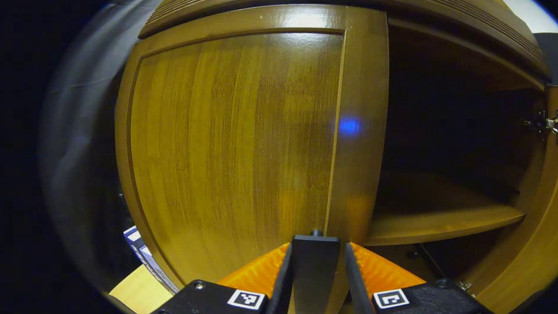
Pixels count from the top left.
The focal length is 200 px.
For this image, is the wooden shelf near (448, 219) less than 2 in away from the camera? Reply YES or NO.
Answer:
NO.
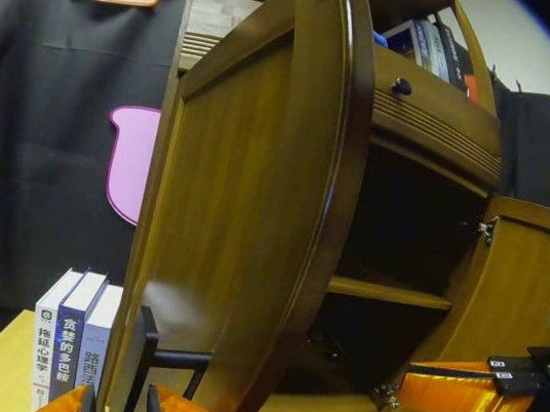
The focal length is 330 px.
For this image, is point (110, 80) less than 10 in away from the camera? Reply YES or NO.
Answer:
NO.
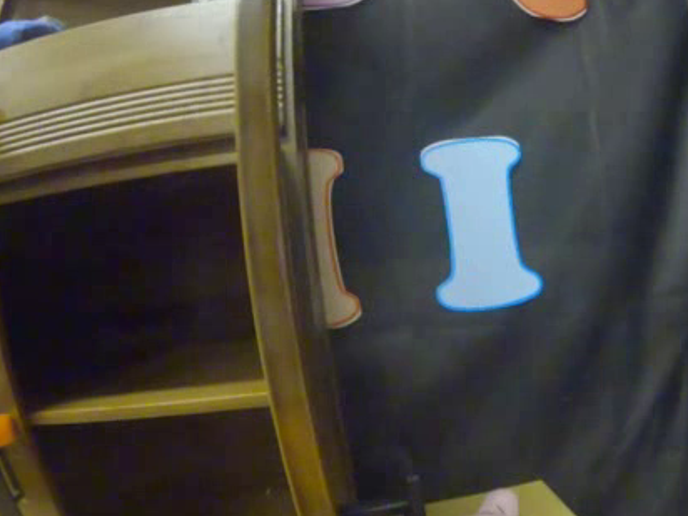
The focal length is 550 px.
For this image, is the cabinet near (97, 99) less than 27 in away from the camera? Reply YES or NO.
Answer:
YES.
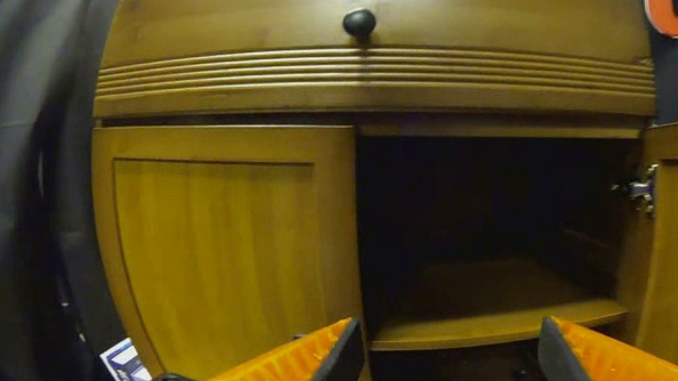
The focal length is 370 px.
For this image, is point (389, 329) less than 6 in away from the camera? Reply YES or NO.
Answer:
NO.
